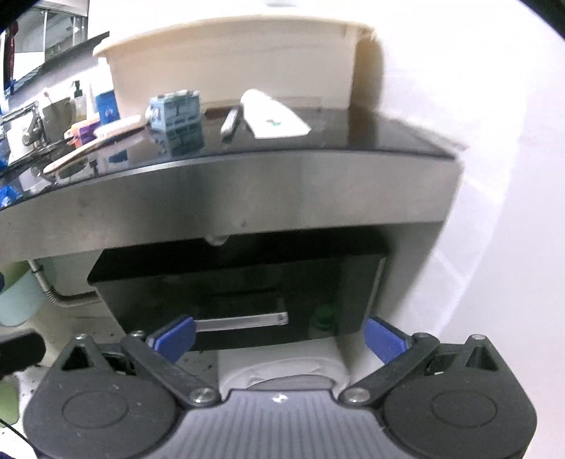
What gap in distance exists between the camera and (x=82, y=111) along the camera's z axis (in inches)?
18.52

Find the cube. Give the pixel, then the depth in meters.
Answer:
(177, 111), 0.260 meters

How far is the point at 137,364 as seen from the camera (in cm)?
6.7

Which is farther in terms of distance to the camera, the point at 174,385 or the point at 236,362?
the point at 236,362

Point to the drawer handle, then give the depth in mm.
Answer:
(244, 321), 376 mm

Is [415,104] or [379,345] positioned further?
[415,104]

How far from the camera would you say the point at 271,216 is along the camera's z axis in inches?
8.67

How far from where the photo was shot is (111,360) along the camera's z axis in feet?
0.24

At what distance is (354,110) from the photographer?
34.8cm

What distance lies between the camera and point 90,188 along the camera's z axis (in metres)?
0.17

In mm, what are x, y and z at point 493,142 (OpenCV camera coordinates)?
(185, -100, 158)

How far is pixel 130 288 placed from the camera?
33.4cm

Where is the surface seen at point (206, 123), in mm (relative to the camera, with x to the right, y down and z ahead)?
(-88, -155, 271)

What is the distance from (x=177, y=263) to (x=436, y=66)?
1.349 ft

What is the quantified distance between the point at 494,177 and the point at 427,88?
13.9 centimetres

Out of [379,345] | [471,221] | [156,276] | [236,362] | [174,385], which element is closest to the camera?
[174,385]

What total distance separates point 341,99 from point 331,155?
23.2 cm

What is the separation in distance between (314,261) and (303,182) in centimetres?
16.5

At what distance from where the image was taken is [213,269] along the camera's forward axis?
0.34 meters
